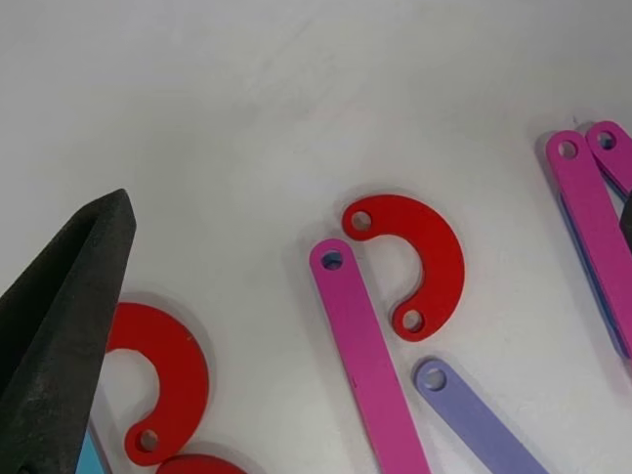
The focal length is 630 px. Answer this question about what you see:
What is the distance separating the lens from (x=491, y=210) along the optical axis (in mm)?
295

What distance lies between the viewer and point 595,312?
0.290m

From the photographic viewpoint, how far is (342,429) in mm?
278

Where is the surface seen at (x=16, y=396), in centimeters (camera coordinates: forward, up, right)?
(7.6, -1.9, -3.6)

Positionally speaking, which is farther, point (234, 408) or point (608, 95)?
point (608, 95)

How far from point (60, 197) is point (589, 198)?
0.243 metres

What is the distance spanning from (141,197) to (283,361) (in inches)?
3.89

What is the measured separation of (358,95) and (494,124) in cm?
6.8

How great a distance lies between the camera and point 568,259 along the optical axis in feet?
0.961

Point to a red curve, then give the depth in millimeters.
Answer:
(444, 263), 285 millimeters

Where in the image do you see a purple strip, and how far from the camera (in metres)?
(492, 439), 0.275 metres

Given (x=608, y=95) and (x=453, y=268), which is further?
(x=608, y=95)

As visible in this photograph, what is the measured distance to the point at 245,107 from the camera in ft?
0.982

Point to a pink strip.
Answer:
(373, 385)

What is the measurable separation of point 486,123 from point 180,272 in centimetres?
16.1

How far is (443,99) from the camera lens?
303mm

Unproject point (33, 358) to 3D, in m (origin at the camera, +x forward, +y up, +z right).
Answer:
(0.081, -0.015, -0.036)

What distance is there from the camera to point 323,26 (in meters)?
0.307

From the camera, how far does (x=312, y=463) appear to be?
0.275 meters
